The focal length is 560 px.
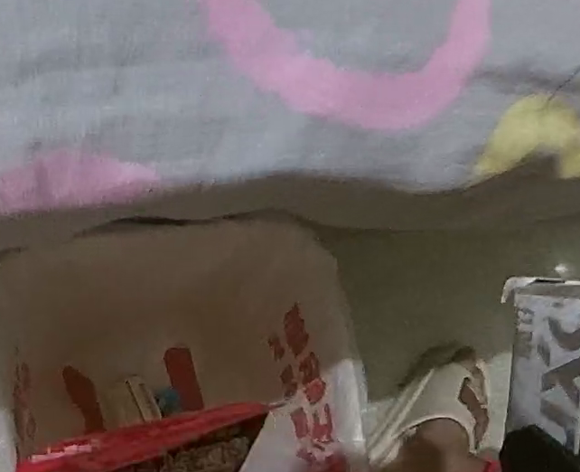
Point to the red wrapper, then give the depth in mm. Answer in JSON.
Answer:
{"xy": [151, 459], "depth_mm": 73}

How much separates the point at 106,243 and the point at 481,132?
0.766 feet

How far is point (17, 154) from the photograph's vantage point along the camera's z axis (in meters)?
0.110

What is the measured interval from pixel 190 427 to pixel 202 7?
9.9 cm

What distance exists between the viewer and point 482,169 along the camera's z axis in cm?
16.6

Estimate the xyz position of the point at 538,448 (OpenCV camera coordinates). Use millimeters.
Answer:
(61, 46, 115)

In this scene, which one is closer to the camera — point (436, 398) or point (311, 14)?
point (311, 14)

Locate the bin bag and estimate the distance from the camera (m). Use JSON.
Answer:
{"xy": [161, 342], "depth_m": 0.512}

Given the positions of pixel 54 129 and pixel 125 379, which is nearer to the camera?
pixel 54 129

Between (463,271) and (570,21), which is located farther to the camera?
(463,271)

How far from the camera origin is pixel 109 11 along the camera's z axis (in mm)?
119

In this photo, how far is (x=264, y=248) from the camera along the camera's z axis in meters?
0.374

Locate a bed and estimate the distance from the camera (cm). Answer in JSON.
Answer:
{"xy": [70, 24], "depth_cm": 11.5}

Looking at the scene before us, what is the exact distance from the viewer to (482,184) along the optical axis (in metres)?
0.172

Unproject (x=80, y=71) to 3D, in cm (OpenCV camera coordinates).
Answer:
(-4.5, -3.8, 11.5)

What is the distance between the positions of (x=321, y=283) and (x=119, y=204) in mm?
259

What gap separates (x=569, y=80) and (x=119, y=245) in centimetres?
26.3

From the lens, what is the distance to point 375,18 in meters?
0.148

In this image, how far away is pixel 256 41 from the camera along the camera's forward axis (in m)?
0.132

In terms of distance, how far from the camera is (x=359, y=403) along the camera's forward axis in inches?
13.79
